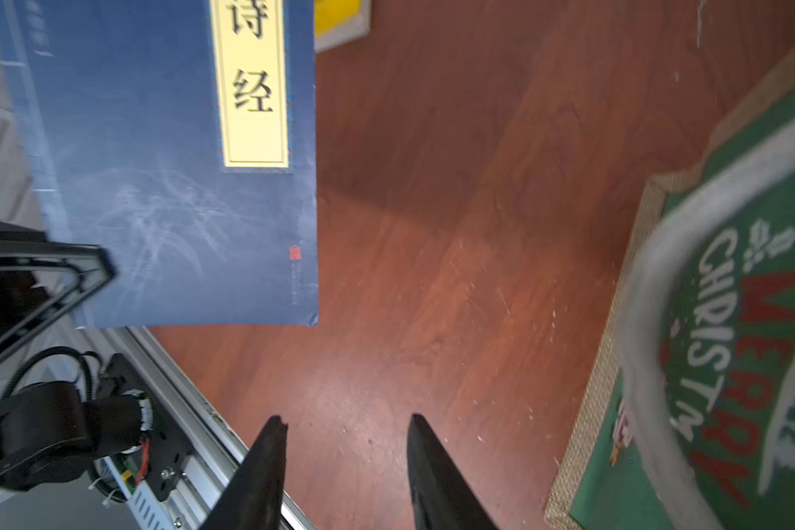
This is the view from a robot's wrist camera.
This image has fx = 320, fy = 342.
what move, relative to the hand itself, reaches the blue book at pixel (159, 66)
[a] right 0.090 m, then up 0.093 m, then forward 0.106 m [b] left 0.090 m, then down 0.093 m, then forward 0.106 m [c] right 0.090 m, then down 0.093 m, then forward 0.106 m [d] left 0.090 m, then up 0.093 m, then forward 0.106 m
=> [d] left 0.090 m, then up 0.093 m, then forward 0.106 m
